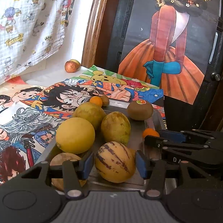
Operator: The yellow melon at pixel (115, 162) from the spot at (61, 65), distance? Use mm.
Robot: 628 mm.
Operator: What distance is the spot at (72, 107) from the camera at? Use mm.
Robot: 323 mm.
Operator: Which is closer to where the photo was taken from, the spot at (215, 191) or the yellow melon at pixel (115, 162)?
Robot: The spot at (215, 191).
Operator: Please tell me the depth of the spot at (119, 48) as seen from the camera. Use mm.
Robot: 825 mm.
